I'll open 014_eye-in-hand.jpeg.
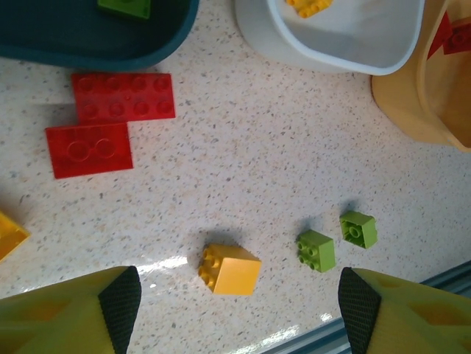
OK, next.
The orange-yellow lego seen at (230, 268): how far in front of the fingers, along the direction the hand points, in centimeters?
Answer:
Approximately 10.6 centimeters.
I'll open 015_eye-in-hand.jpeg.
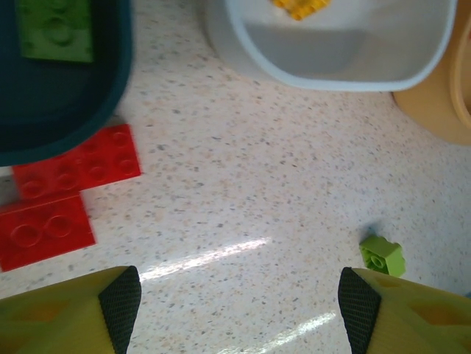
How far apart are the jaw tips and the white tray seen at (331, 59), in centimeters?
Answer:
Approximately 20.3 centimeters.
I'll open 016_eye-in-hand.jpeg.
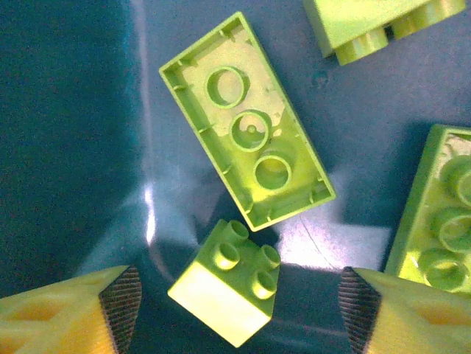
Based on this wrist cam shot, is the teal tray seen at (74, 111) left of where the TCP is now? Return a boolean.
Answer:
True
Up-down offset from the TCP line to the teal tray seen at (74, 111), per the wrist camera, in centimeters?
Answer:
Up by 5.0 centimeters.
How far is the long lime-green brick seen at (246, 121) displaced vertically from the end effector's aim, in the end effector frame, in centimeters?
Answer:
Up by 4.5 centimeters.
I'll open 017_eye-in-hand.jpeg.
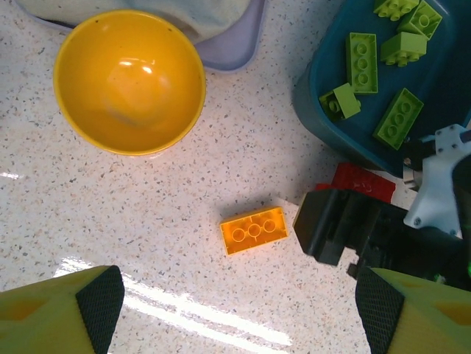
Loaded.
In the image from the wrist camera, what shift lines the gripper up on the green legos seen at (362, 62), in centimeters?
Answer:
Right by 13.2 centimeters, up by 4.3 centimeters.
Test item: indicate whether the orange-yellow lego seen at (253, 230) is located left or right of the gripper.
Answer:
Right.
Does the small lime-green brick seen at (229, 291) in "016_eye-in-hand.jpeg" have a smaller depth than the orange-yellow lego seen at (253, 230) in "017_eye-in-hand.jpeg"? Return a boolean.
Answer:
True
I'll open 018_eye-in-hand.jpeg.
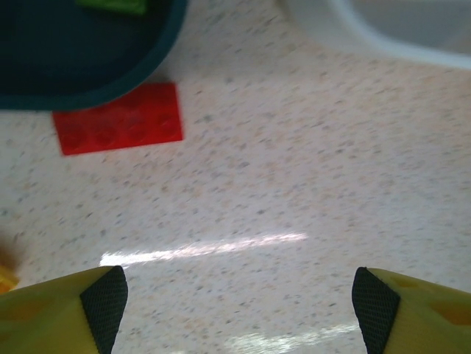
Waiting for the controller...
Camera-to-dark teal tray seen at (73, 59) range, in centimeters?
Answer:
Approximately 14.8 centimeters.
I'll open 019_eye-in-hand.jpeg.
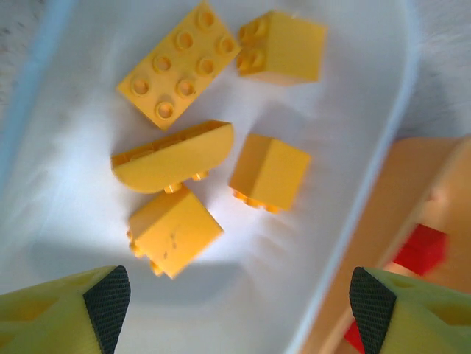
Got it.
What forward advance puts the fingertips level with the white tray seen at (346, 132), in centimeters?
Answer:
Approximately 11.2 centimeters.
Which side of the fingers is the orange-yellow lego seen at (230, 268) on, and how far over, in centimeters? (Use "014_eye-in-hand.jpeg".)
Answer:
Left by 0.7 centimeters.
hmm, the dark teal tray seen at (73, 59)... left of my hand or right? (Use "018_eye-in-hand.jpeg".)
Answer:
Left.
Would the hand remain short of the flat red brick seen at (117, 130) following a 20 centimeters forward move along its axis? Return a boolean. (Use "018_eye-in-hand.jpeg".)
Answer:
False
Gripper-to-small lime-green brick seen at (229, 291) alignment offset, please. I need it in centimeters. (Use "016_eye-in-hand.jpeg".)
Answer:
Left by 0.3 centimeters, down by 0.1 centimeters.
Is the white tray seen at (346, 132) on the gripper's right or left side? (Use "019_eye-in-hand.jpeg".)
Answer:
Right.
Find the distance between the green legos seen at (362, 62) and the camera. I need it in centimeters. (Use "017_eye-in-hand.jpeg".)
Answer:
Approximately 30.9 centimeters.
